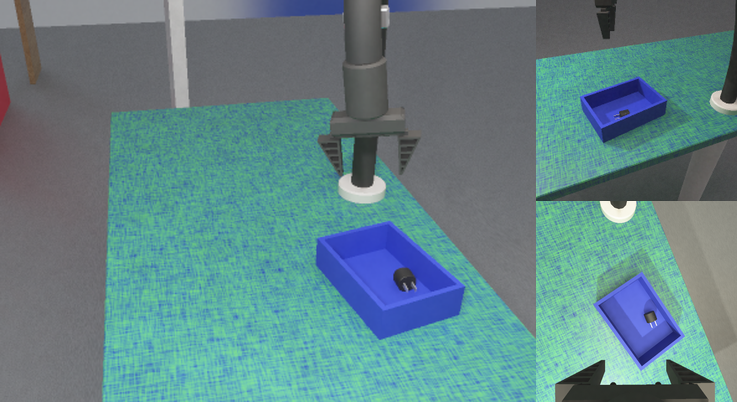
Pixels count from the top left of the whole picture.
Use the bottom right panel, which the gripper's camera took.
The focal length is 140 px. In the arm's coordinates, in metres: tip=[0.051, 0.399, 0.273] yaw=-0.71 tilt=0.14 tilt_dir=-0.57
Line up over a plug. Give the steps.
Plug: pixel (650, 317)
Going straight down, the gripper lands at: (624, 331)
Gap right in the picture ≈ 0.062 m
Gap up in the picture ≈ 0.036 m
Picture right, in the arm's axes = (cos(yaw), sin(yaw)) = (cos(-0.71), sin(-0.71)) = (0.758, -0.652)
Picture up, in the arm's axes = (-sin(yaw), cos(yaw)) = (0.652, 0.758)
Move = gap right · picture right + gap up · picture up = 0.062 · (0.758, -0.652) + 0.036 · (0.652, 0.758) = (0.070, -0.013) m
Target = tip + move = (0.051, 0.399) + (0.070, -0.013) = (0.121, 0.386) m
Distance to move = √(0.070² + (-0.013)²) = 0.071 m
Lined up already (within 0.02 m)? 0.071 ≥ 0.02, so no
